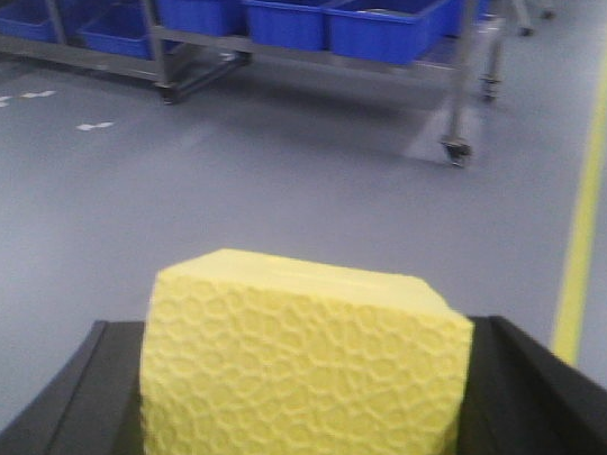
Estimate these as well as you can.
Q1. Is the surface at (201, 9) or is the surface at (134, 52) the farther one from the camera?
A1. the surface at (134, 52)

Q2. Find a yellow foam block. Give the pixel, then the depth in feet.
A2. (305, 385), 0.3 feet

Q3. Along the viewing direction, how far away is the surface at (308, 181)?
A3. 6.8 feet

